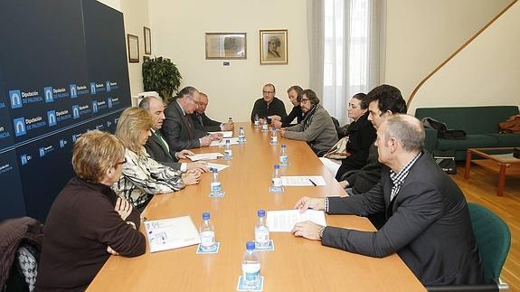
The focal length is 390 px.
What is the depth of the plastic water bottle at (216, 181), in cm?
252.1
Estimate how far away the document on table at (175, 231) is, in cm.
185.4
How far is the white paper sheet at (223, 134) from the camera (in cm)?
497.7
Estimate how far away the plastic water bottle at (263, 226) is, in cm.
170.6
